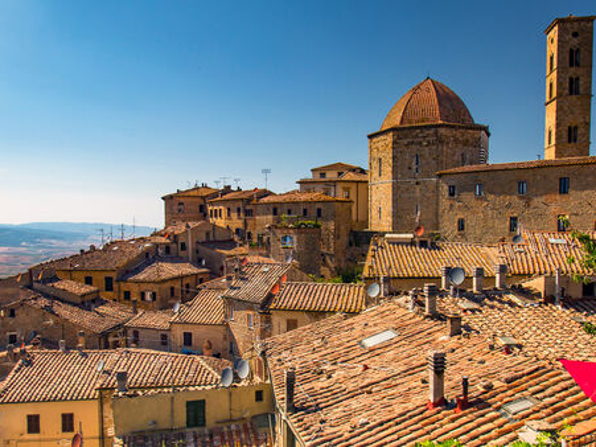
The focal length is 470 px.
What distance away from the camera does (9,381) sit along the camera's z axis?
806 inches

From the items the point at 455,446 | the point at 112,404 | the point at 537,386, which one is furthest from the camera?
the point at 112,404

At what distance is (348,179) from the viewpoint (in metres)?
53.5

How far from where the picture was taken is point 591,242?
9.34 meters

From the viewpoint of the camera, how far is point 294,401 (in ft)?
33.1

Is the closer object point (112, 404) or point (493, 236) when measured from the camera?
point (112, 404)

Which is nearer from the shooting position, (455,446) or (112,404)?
(455,446)

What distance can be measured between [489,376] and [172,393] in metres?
8.65

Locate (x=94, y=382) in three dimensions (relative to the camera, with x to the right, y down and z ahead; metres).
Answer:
(-9.06, 7.09, 20.79)

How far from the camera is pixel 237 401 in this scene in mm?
14159

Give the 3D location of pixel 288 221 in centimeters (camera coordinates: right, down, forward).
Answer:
(-89, -18, 4455)

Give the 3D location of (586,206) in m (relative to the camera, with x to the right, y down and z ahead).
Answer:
(18.70, -1.07, 31.05)

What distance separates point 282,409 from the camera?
32.7 ft

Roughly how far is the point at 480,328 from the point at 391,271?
264 inches

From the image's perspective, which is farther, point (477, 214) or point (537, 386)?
point (477, 214)

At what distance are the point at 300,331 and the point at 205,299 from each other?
50.1ft

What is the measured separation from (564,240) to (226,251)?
32.6 metres

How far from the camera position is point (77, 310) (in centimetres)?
3255

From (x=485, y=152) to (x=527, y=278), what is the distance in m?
28.5

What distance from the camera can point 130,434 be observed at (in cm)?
1317

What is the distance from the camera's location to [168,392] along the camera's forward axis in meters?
13.6

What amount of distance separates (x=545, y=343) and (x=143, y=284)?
33.5 m

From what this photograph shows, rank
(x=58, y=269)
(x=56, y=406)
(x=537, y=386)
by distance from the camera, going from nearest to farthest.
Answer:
1. (x=537, y=386)
2. (x=56, y=406)
3. (x=58, y=269)
